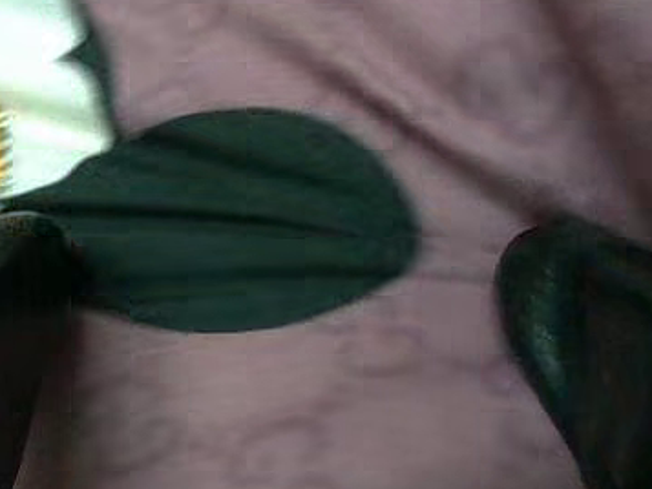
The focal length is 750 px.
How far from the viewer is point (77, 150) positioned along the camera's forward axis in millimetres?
110

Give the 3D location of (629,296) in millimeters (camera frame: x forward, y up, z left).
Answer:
(75, -5, -29)

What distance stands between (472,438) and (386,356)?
0.014 m

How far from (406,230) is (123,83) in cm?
5.0

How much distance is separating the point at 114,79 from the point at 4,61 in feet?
0.061

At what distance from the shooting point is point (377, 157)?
0.103m

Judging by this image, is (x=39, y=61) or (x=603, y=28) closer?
(x=603, y=28)

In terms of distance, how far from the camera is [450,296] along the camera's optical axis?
100 millimetres

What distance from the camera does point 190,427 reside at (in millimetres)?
94

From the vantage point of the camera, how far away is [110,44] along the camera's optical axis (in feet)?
0.376

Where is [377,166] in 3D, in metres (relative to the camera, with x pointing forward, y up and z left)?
(0.102, 0.011, -0.007)

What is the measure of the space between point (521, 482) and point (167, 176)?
60mm

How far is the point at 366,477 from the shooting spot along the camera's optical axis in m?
0.090

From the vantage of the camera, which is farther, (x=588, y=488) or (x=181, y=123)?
(x=181, y=123)

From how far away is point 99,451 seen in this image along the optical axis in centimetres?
9.4

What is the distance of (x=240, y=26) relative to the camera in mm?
113

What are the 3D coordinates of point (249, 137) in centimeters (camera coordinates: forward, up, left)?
(10.4, 1.5, 1.1)

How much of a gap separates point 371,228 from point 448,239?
10 millimetres

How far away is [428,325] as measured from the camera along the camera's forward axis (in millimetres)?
99

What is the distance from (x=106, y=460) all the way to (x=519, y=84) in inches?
2.82

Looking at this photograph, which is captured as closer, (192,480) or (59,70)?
(192,480)
